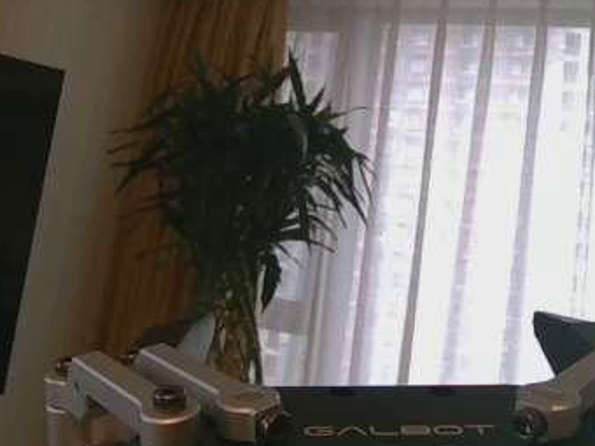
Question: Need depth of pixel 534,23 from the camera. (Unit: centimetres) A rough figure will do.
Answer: It's roughly 245 centimetres from the lens.

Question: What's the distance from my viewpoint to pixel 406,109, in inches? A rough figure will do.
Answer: About 101 inches from the camera.

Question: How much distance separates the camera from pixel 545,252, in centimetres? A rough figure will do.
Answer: I'd estimate 234 centimetres.

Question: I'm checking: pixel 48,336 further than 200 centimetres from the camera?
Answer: yes

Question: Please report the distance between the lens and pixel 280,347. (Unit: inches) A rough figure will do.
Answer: Approximately 105 inches.

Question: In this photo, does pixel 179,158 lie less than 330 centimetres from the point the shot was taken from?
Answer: yes

